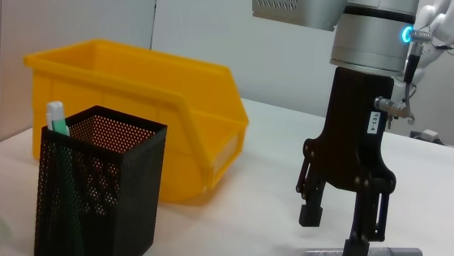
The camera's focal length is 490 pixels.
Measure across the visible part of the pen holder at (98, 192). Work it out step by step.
Actual size: about 9.7 cm
Edges: (38, 178), (159, 189)
Size in the image = sqrt((159 - 38)^2 + (189 - 178)^2) = 121 px
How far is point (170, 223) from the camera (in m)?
0.465
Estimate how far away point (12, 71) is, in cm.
58.5
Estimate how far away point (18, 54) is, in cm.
58.8
